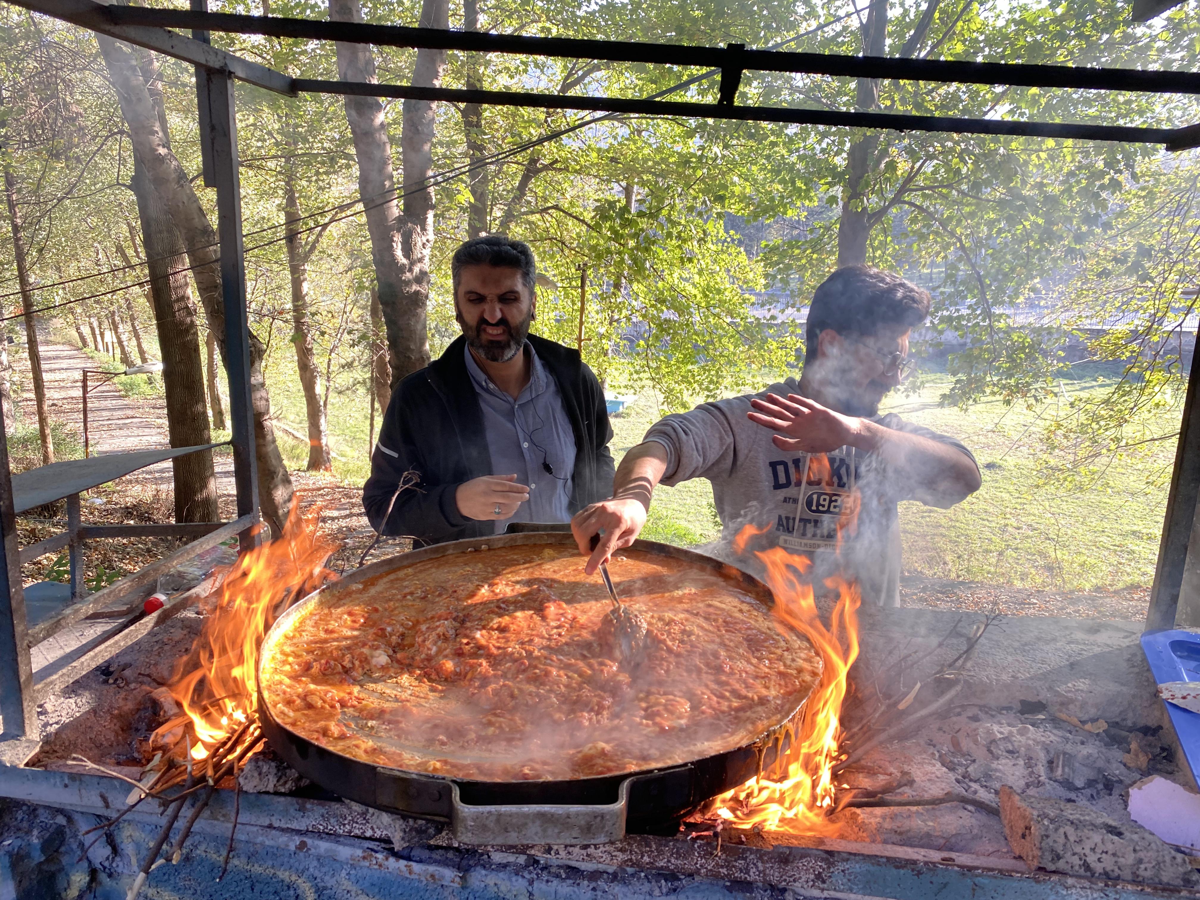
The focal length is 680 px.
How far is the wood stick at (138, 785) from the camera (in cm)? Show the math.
Opposite edges: (67, 762), (159, 762)
True size ≈ 24.4 cm
Size in the image = 159 - 67 = 92 px
Distance from the camera = focal length · true size / size in the image = 680 · 24.4 / 92 = 180.3 cm
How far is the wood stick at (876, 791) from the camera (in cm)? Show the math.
Opposite edges: (835, 802), (911, 774)
True size ≈ 23.4 cm
Size in the image = √((911 - 835)² + (802 - 774)²) = 81 px
Distance from the camera = focal length · true size / size in the image = 680 · 23.4 / 81 = 196.4 cm
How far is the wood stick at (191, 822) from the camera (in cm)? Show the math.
Opposite edges: (211, 785), (172, 861)
True size ≈ 21.8 cm
Size in the image = √((211 - 172)² + (861 - 785)²) = 85 px
Distance from the camera = focal length · true size / size in the image = 680 · 21.8 / 85 = 174.4 cm
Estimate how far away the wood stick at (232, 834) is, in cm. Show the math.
Opposite edges: (238, 779), (219, 881)
True size ≈ 26.7 cm
Size in the image = √((238 - 219)² + (881 - 779)²) = 104 px
Distance from the camera = focal length · true size / size in the image = 680 · 26.7 / 104 = 174.6 cm
